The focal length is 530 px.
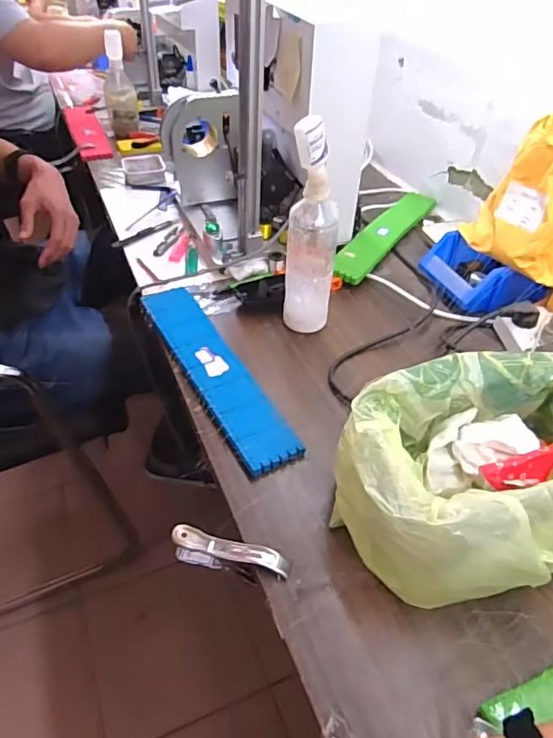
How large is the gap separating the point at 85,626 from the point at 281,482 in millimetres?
724

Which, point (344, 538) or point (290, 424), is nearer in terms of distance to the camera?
point (344, 538)

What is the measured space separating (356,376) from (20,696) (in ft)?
2.918

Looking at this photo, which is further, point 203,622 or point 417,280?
point 203,622

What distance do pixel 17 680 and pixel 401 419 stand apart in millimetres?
954

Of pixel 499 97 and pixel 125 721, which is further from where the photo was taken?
pixel 125 721

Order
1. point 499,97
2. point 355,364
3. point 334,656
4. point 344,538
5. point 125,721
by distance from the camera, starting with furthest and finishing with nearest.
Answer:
point 125,721
point 499,97
point 355,364
point 344,538
point 334,656

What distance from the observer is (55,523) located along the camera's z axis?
1.266 metres

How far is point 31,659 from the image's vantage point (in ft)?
3.362

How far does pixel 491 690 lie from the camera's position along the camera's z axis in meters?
0.424

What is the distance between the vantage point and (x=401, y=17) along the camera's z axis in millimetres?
968

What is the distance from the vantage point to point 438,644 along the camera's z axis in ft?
1.478

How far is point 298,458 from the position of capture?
1.912 feet

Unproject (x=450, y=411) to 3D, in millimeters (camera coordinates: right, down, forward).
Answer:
(172, 42, 529)

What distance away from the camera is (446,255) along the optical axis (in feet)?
2.703

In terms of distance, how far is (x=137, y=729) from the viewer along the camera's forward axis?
3.292 ft

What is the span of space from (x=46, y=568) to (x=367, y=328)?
97.7 centimetres

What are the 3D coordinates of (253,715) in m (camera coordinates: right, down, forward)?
(-0.043, 0.635, 0.990)

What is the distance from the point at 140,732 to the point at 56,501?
530 mm

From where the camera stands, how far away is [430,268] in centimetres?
80.8

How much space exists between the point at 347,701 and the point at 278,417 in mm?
276

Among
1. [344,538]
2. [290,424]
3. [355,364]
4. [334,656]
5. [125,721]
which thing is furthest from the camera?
[125,721]

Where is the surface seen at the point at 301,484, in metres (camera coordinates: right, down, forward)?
(0.026, 0.120, 0.557)
